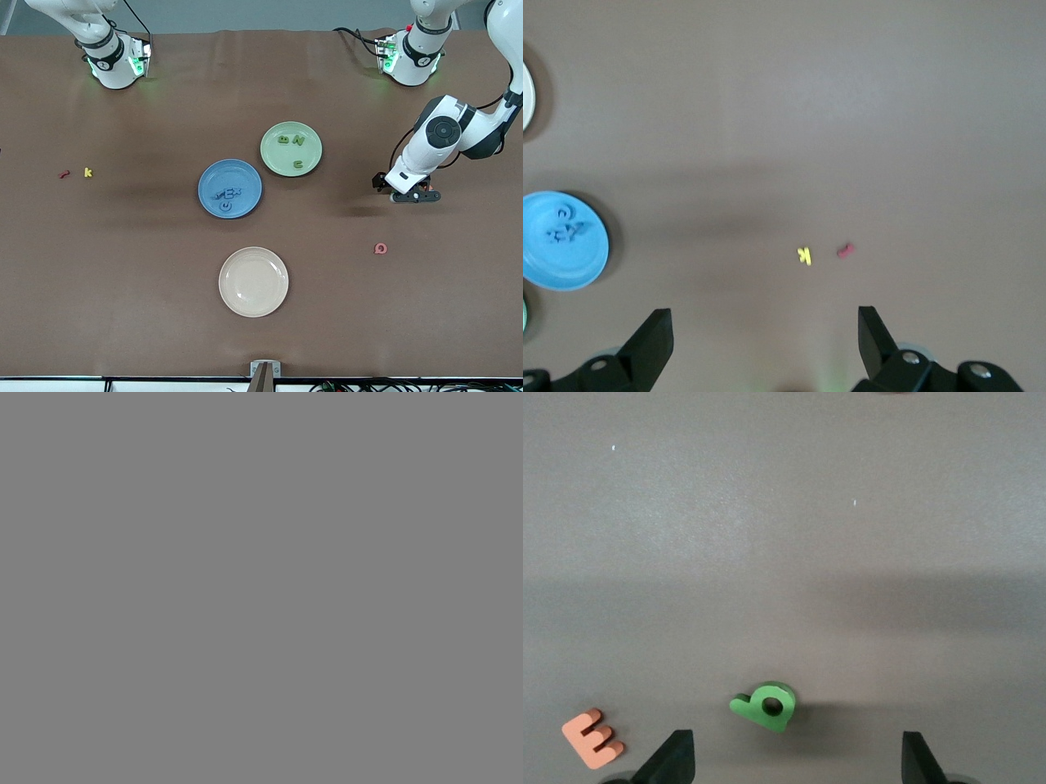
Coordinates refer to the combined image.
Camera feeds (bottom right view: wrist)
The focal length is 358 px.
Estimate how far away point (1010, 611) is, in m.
0.185
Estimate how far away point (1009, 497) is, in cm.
17.5
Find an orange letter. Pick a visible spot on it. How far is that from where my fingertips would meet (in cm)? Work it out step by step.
Where the fingertips would meet: pixel (797, 751), depth: about 16.4 cm
Orange letter: pixel (592, 738), depth: about 20.1 cm
Forward = object depth - fingertip depth = 20.1 - 16.4 = 3.7 cm
Right of the fingertips: about -11.9 cm
Down from the fingertips: about 0.7 cm
Straight-line distance = sqrt(forward^2 + right^2 + down^2) = sqrt(3.7^2 + (-11.9)^2 + 0.7^2) = 12.5 cm
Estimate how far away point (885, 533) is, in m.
0.181
